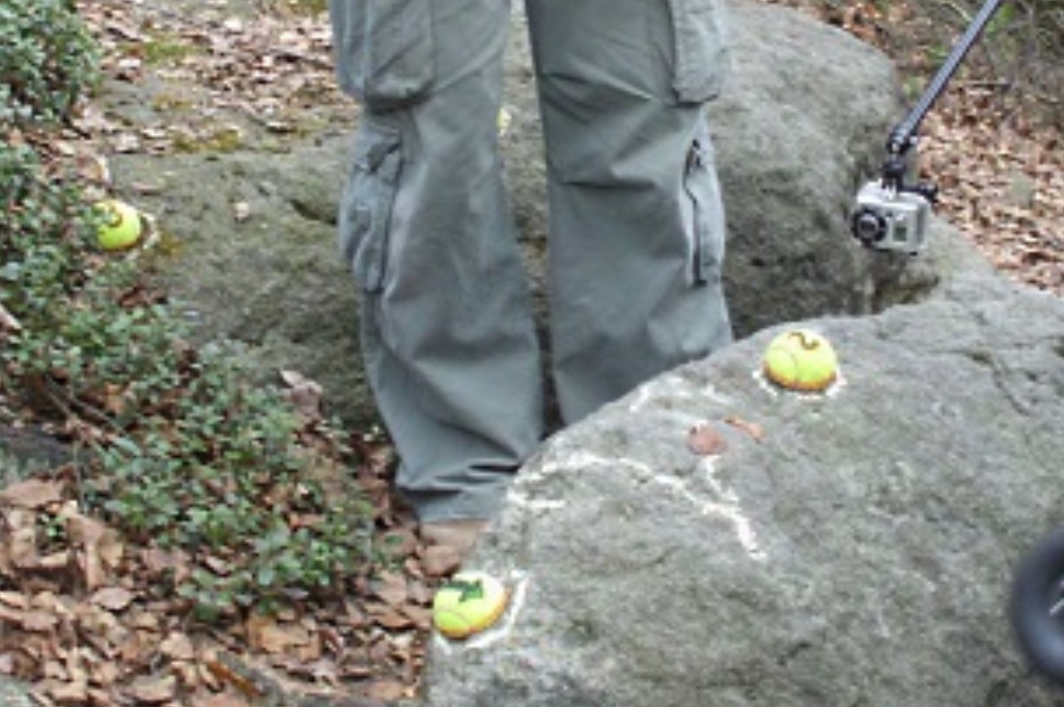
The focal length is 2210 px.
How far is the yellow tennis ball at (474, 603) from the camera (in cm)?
331.6
